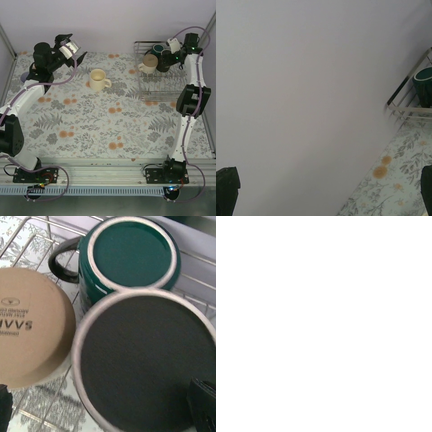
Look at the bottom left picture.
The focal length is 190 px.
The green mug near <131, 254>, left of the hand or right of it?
right
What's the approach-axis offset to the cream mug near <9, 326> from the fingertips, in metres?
0.045 metres
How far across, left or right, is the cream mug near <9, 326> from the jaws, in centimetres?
6.5 centimetres left
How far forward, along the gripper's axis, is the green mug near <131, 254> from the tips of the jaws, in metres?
0.085 metres
